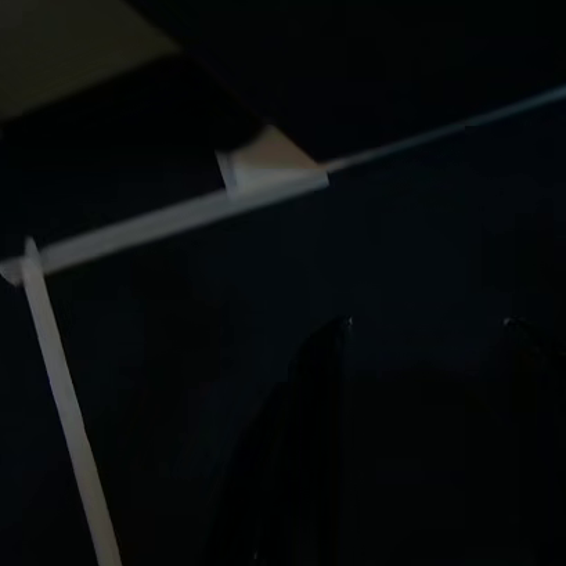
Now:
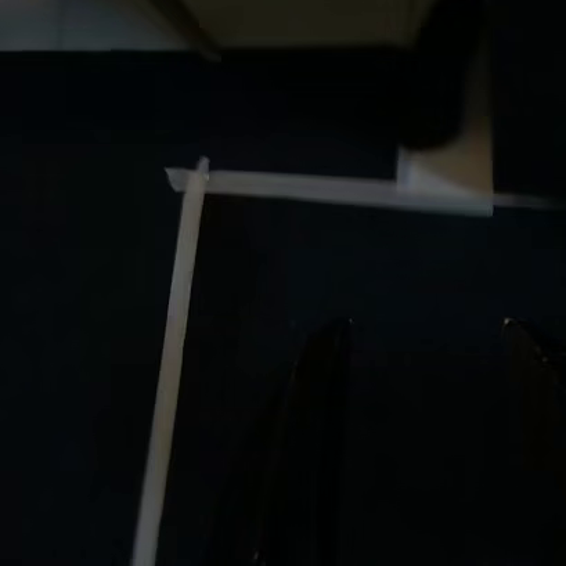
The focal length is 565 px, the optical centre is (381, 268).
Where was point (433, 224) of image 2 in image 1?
[279, 215]
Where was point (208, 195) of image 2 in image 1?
[48, 276]
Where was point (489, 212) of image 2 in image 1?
[325, 182]
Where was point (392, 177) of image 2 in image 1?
[222, 186]
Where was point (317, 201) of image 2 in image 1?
[159, 237]
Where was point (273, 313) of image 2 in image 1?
[162, 363]
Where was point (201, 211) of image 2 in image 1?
[47, 294]
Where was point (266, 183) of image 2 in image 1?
[101, 240]
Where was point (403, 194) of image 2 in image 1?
[239, 197]
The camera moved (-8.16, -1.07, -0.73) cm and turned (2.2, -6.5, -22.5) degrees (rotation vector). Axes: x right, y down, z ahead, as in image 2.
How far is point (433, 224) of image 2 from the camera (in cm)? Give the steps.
In image 1: (279, 215)
Lens distortion: small
Without the rotation = (279, 215) rotated by (-2.2, 6.5, 22.5) degrees = (366, 215)
Shift in x = 366 - 433 = -67 px
Pixels from centre = 366 - 381 = -15 px
Depth = (focal length * move right - pixels from centre * move ahead) / shift = (565 * (-8.16) - (-15) * (-0.73)) / (-67) = (-4610.4 - 10.95) / (-67) = -4621.35 / (-67) = 69.0 cm
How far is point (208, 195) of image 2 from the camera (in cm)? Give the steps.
In image 1: (48, 276)
Lens distortion: small
Without the rotation = (48, 276) rotated by (-2.2, 6.5, 22.5) degrees = (145, 187)
Shift in x = 145 - 208 = -63 px
Pixels from centre = 145 - 381 = -236 px
Depth = (focal length * move right - pixels from centre * move ahead) / shift = (565 * (-8.16) - (-236) * (-0.73)) / (-63) = (-4610.4 - 172.28) / (-63) = -4782.68 / (-63) = 75.9 cm
